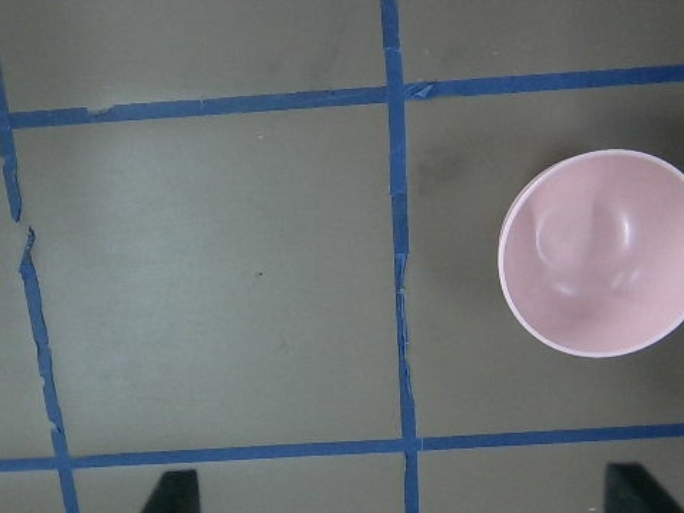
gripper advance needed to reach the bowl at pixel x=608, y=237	26.1 centimetres
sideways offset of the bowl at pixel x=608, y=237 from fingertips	14.8 centimetres right
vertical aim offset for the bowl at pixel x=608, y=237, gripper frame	3.5 centimetres up
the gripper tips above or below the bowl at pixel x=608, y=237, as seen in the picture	below
